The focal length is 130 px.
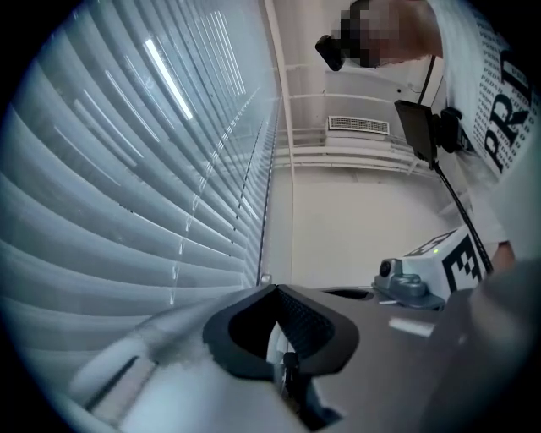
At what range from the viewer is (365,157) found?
1568 millimetres

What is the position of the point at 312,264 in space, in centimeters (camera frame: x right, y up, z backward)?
(47.4, -55.4, -142.2)

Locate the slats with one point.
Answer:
(128, 170)

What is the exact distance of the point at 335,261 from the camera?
140.7cm

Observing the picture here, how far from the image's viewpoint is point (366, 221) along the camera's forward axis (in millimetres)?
1588

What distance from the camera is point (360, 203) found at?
1726 mm

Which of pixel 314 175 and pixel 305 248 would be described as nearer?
pixel 305 248

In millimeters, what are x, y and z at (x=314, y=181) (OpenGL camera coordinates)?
(682, 592, -1986)

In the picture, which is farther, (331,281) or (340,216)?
(340,216)

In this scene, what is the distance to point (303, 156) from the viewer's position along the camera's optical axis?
160.4 centimetres

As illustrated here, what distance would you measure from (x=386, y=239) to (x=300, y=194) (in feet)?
4.665

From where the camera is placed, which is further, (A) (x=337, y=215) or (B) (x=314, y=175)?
(B) (x=314, y=175)

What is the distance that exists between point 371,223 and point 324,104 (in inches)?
72.96

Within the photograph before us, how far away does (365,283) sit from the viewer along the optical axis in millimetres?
1243

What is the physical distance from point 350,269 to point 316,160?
1.490 meters

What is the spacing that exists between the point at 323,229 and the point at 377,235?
0.810m

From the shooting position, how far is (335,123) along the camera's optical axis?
1.320 m

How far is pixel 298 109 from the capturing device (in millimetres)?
1523
